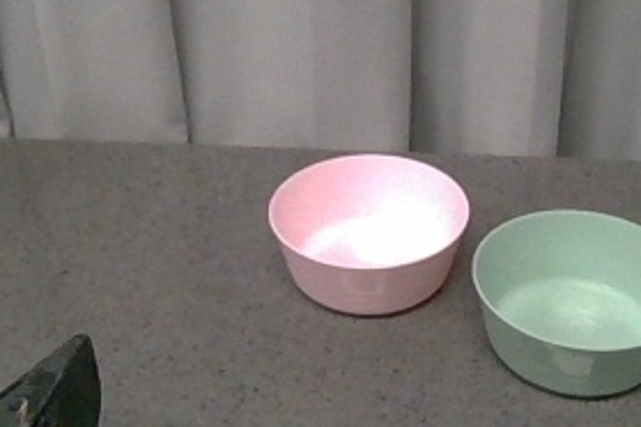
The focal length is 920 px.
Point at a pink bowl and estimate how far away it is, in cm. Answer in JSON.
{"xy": [366, 226], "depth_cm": 60.6}
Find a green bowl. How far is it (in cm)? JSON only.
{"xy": [587, 292], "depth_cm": 54.4}
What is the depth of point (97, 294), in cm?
55.4
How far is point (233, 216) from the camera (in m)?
0.629
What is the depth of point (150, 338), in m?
0.520
